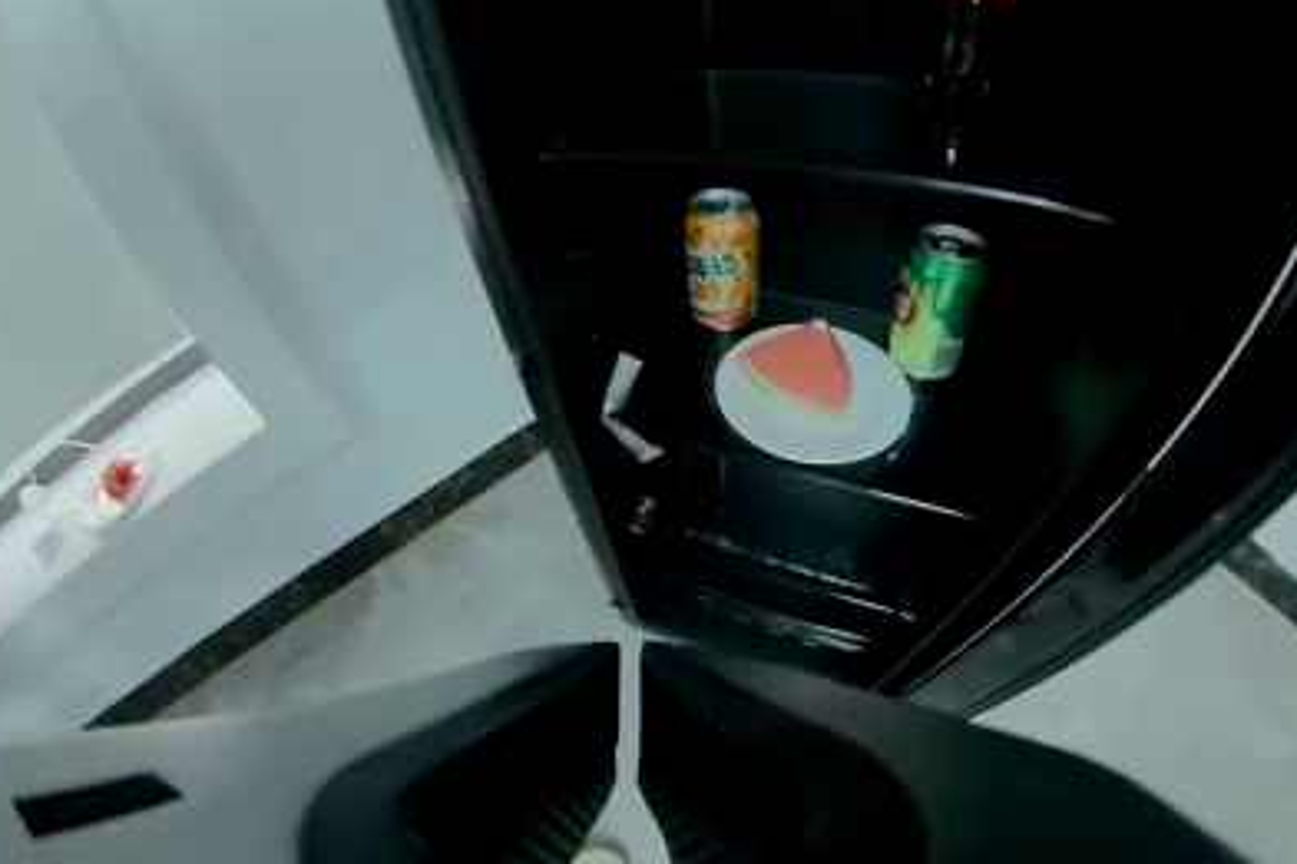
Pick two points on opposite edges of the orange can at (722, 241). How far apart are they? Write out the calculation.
Physical size ≈ 11.9 cm
Endpoints: (722, 190), (722, 329)
Apparent size = 329 − 190 = 139 px
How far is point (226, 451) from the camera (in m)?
0.58
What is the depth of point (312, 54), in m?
0.42
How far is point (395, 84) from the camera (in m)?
0.49
